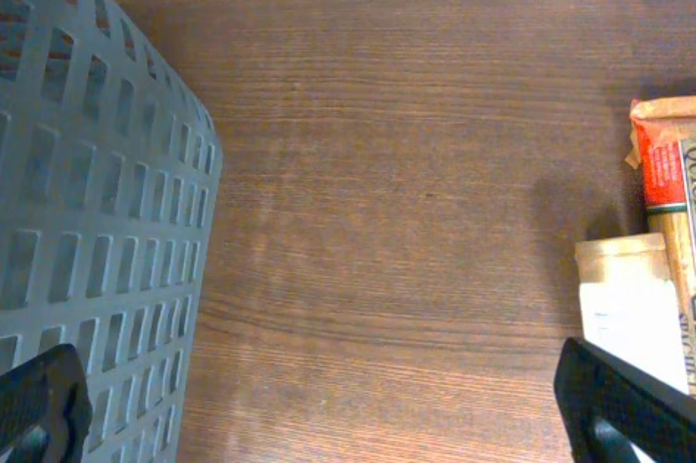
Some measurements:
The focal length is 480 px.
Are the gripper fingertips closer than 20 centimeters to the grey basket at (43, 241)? yes
